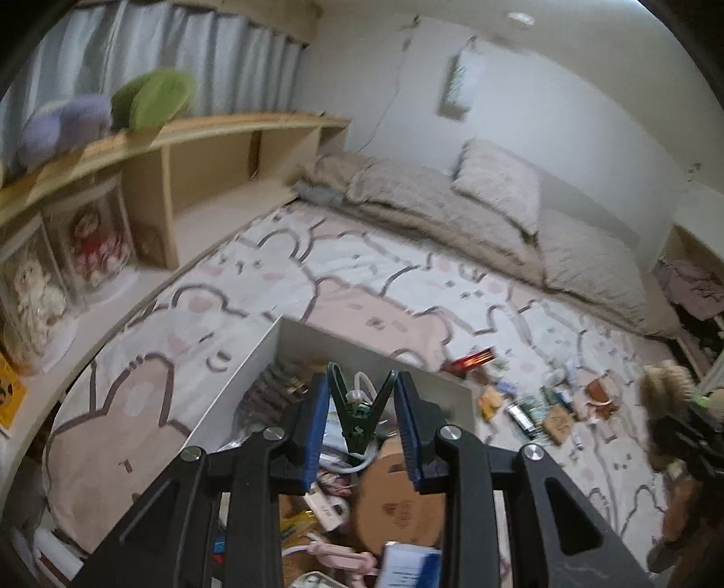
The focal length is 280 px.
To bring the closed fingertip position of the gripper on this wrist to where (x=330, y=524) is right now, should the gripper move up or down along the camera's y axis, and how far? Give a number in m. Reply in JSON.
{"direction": "down", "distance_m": 0.167}

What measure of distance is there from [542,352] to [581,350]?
20.9 centimetres

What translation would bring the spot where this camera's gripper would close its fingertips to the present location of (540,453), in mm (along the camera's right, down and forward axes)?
(53, 7, -70)

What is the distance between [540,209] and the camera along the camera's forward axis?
0.99m

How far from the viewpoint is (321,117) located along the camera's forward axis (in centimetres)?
81.5

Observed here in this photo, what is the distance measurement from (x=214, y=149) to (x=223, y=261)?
0.48m

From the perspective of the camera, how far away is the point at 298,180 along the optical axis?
3.015 ft

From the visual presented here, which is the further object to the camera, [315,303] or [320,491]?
[315,303]

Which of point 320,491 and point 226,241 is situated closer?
point 320,491

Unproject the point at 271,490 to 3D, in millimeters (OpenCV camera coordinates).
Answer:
(-23, 47, 59)

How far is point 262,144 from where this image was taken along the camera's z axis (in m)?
0.91

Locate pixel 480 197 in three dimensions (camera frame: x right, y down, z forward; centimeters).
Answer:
(44.9, -42.0, 90.0)

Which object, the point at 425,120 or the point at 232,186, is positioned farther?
the point at 425,120

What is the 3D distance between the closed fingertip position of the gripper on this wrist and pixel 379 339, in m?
0.39

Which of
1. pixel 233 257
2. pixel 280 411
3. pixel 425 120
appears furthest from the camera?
pixel 425 120

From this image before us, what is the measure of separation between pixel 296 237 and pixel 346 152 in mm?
740

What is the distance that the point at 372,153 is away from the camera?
45.79 inches

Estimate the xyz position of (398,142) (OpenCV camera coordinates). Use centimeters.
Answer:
(18.1, -77.3, 109.9)

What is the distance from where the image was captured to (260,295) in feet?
1.66

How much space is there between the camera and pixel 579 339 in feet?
2.17

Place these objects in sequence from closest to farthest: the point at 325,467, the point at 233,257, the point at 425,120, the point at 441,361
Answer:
the point at 325,467 → the point at 441,361 → the point at 233,257 → the point at 425,120

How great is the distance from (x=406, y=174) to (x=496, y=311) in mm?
548

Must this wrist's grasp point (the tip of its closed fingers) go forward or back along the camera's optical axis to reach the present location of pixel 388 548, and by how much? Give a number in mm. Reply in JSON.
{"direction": "forward", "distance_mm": 50}

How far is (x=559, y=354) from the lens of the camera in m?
0.59

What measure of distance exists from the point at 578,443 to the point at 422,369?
41.5 cm

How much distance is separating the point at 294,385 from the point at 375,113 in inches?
48.70

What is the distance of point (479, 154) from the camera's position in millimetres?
920
